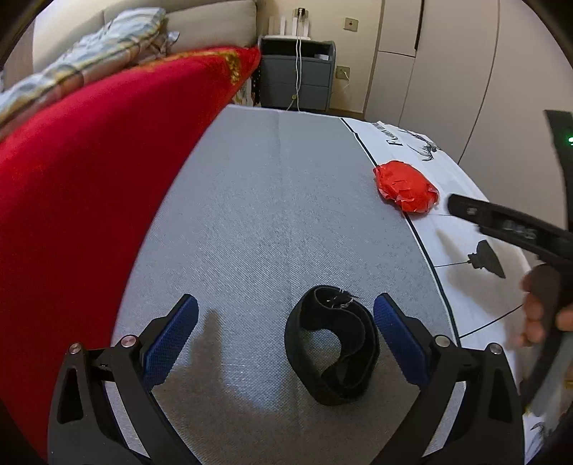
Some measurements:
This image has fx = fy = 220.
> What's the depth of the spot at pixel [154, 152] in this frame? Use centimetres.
18.2 centimetres.
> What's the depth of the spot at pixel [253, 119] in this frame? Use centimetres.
33.6 centimetres.
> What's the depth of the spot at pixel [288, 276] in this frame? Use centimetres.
14.7 centimetres.
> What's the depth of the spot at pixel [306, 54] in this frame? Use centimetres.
76.9 centimetres.
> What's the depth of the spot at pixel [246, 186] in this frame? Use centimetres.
20.8 centimetres.
